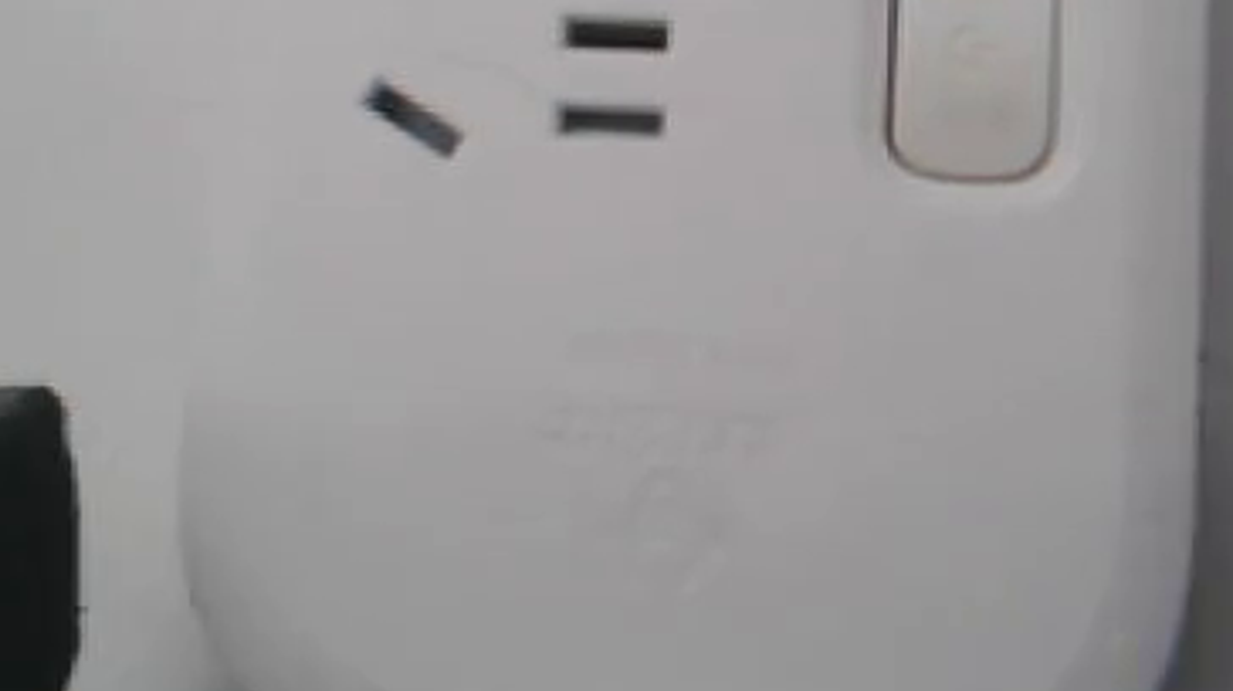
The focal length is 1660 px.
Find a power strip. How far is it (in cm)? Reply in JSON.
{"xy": [696, 387], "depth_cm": 11.1}
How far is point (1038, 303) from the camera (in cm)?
11.0
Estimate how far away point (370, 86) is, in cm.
11.8
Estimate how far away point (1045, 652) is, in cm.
10.7
